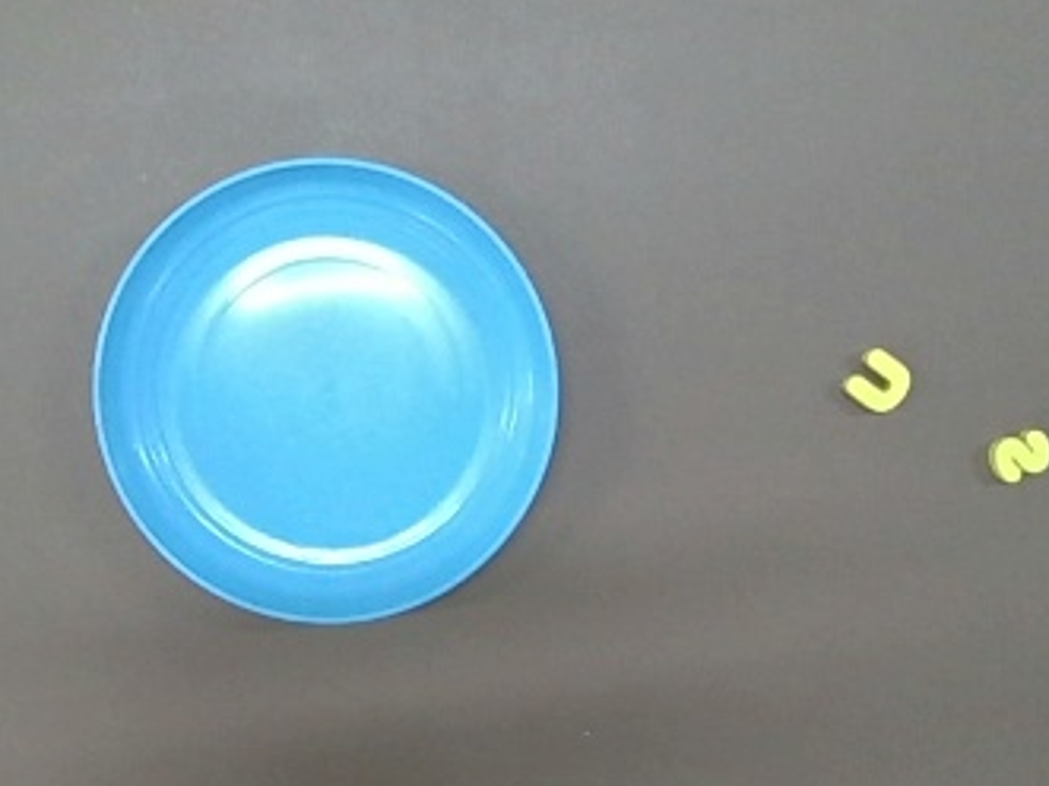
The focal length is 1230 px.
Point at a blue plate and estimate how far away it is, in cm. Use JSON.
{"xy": [328, 359], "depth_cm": 53.6}
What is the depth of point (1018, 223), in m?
0.528
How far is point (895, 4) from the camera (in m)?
0.515
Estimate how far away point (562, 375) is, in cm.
54.1
